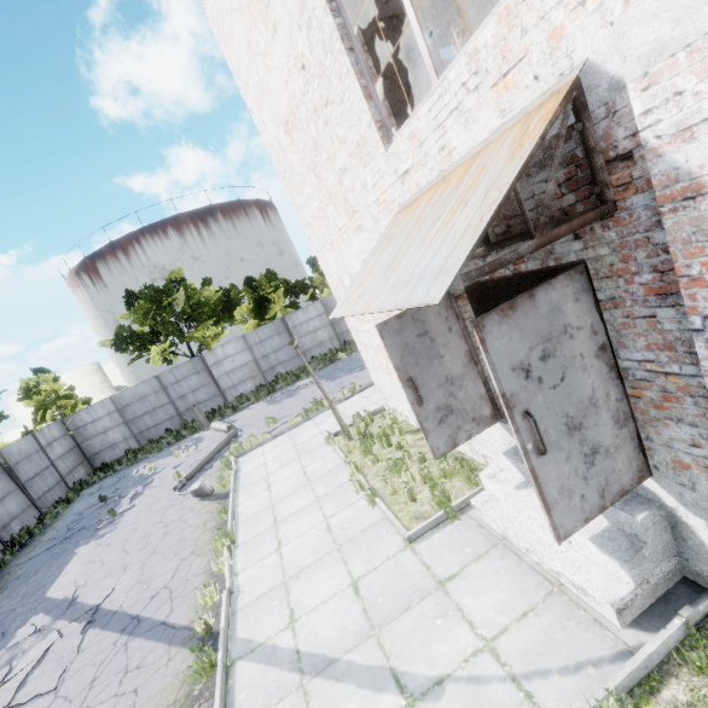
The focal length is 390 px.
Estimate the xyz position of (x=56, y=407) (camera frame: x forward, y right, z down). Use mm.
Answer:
(24554, -18605, 3407)

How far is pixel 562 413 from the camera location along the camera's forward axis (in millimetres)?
3272

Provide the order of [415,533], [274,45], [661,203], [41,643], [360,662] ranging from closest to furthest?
[661,203] < [360,662] < [415,533] < [274,45] < [41,643]

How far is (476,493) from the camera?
245 inches

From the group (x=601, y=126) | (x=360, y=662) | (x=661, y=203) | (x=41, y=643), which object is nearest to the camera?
(x=661, y=203)

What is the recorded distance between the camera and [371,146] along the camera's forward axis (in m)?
5.56

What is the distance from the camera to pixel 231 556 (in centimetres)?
791

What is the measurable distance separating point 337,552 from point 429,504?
1803 mm

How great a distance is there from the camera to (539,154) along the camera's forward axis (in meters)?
3.18

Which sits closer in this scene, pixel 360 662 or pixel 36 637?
pixel 360 662

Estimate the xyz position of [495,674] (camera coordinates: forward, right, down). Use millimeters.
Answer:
(3714, 1401, 3165)

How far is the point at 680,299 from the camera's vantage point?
2.67 meters

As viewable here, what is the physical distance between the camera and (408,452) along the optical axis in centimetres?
851

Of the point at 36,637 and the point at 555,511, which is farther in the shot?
the point at 36,637

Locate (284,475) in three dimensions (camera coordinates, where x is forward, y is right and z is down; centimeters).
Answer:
(1064, -191, 336)

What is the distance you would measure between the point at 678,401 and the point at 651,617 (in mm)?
2223

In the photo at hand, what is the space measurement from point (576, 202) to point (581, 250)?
40cm

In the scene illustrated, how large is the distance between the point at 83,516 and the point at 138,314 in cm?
1301

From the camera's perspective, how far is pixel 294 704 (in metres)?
4.34

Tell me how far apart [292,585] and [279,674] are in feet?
4.86

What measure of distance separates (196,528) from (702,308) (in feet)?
35.6

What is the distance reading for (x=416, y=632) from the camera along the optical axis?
4.51 m

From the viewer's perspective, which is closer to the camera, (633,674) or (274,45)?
(633,674)
